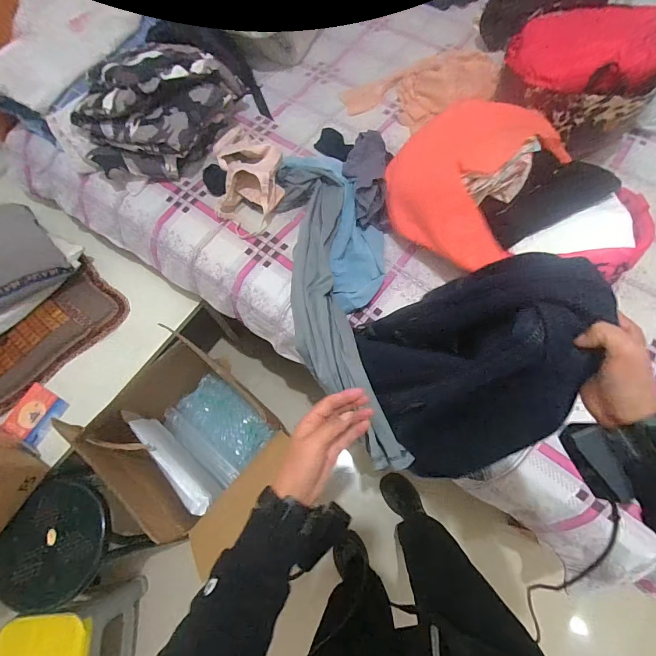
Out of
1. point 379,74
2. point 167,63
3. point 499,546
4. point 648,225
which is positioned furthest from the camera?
point 499,546

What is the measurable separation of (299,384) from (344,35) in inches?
50.03

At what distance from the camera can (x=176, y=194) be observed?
1.01m

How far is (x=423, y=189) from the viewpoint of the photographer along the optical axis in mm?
790

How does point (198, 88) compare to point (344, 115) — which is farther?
point (344, 115)

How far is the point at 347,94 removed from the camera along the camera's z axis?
113.4 cm

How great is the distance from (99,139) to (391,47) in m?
0.93

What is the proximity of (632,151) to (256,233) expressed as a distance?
106.6 cm

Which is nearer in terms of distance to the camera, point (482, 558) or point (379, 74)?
point (379, 74)

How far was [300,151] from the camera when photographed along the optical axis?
1047 mm

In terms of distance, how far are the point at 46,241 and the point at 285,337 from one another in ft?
2.51

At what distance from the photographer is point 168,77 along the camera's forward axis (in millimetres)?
870

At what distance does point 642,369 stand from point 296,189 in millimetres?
816

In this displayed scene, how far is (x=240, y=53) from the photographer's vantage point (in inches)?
45.20

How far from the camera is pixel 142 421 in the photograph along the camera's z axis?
3.678ft

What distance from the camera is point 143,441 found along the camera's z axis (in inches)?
38.98

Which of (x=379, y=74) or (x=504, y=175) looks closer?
(x=504, y=175)

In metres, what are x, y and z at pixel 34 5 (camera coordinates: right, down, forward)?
(-0.801, -0.879, 1.000)

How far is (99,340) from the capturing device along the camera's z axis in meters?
1.08

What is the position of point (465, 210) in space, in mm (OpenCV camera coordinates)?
(279, -238, 744)

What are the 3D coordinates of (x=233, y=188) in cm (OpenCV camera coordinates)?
(-24.1, -35.6, 93.5)

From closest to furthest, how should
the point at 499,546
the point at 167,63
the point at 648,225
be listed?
1. the point at 648,225
2. the point at 167,63
3. the point at 499,546

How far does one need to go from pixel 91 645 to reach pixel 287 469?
40.97 inches
